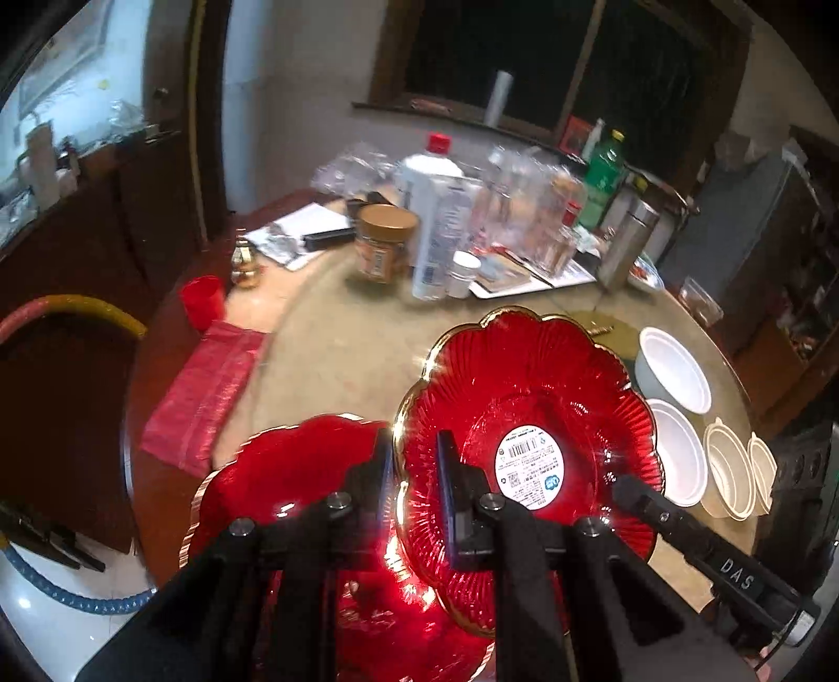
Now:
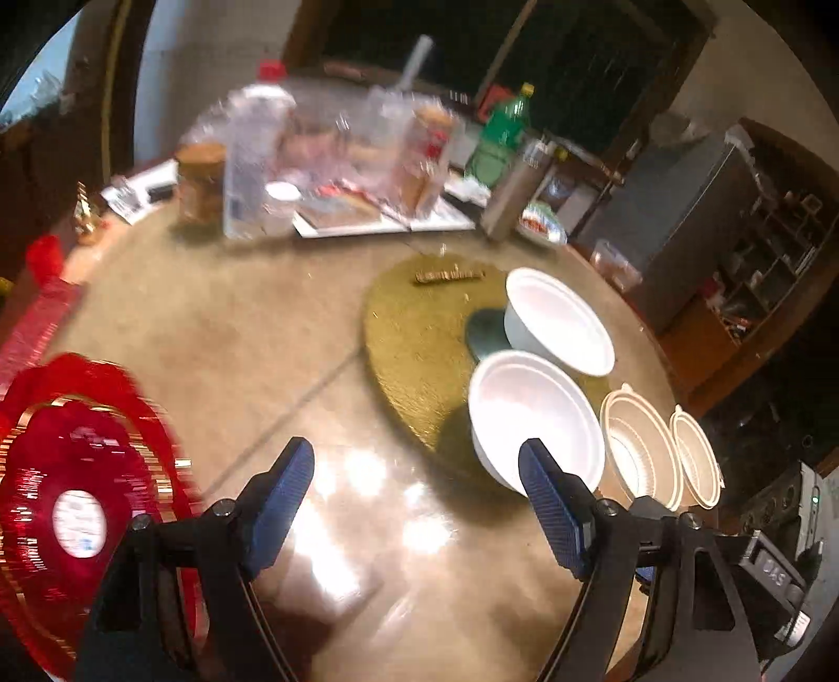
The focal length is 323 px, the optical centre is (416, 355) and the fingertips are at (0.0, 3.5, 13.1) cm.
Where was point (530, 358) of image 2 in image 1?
[661, 404]
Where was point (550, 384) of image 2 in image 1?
[675, 424]
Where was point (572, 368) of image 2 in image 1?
[686, 409]
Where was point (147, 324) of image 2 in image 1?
[356, 377]
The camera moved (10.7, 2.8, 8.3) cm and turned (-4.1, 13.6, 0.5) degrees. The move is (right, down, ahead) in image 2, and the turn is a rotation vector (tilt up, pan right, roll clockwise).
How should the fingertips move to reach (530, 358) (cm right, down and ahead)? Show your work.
In image 1: (661, 404)
Lens distortion: too large to triangulate
Depth ≈ 25.4 cm
Right of the camera ≈ 9.4 cm
Down from the camera ≈ 0.3 cm
Offset = (right, down, depth) - fingertips = (9.4, 0.3, 25.4) - (0.0, 3.5, 13.1) = (9.4, -3.2, 12.3) cm
Would the fingertips close on that exact spot? no
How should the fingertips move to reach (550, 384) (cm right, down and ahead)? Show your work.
In image 1: (675, 424)
Lens distortion: too large to triangulate
Depth ≈ 25.9 cm
Right of the camera ≈ 11.5 cm
Down from the camera ≈ 2.5 cm
Offset = (right, down, depth) - fingertips = (11.5, 2.5, 25.9) - (0.0, 3.5, 13.1) = (11.5, -1.0, 12.8) cm
Would the fingertips close on that exact spot? no
